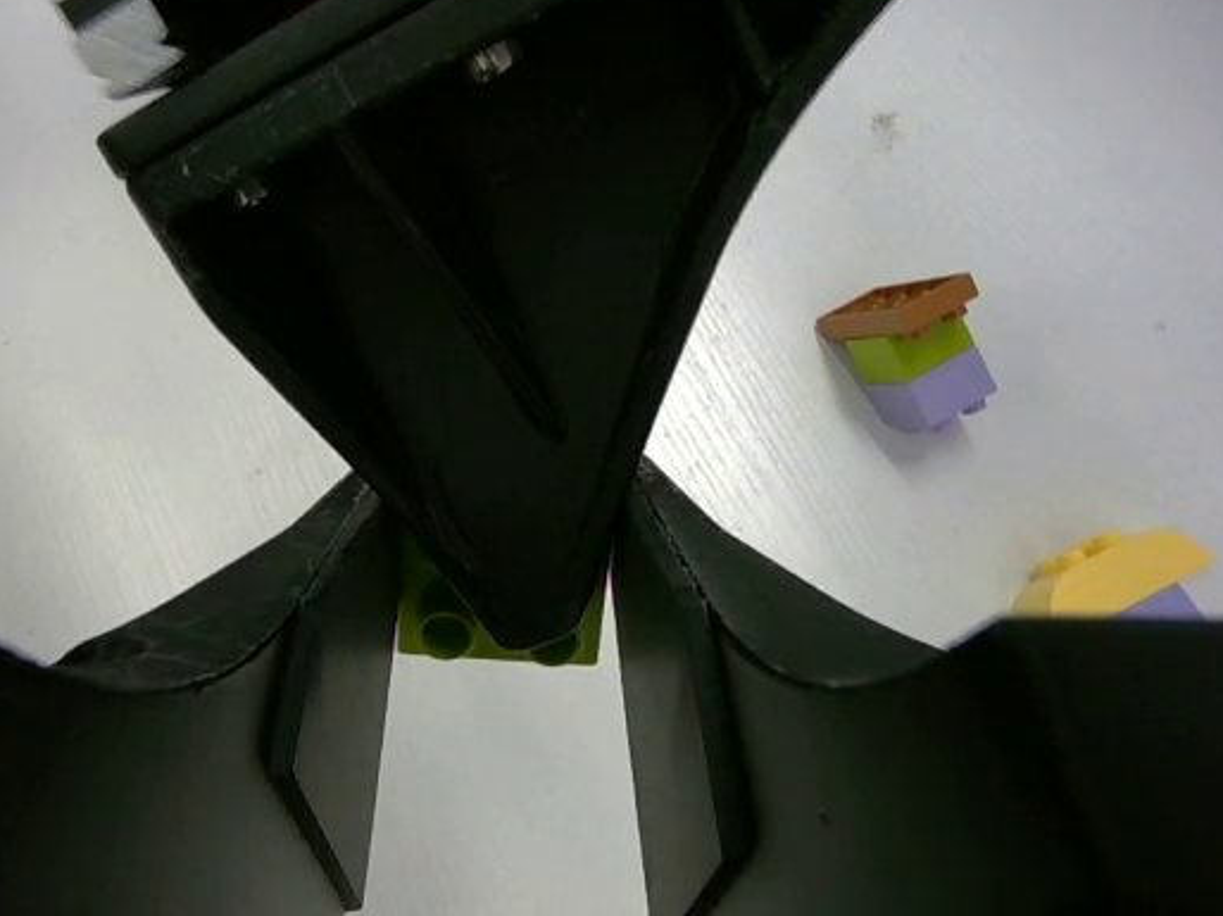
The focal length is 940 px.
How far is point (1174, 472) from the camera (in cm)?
36.0
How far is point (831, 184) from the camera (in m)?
0.41
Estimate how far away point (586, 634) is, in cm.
13.3
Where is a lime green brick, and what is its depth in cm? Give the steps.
Pixel: (883, 358)
Edges: (855, 366), (971, 342)
Size in pixels = sqrt((971 - 855)**2 + (366 - 342)**2) = 118 px
True size ~ 4.3 cm
Distance = focal length * true size / size in pixels = 940 * 4.3 / 118 = 34.3 cm
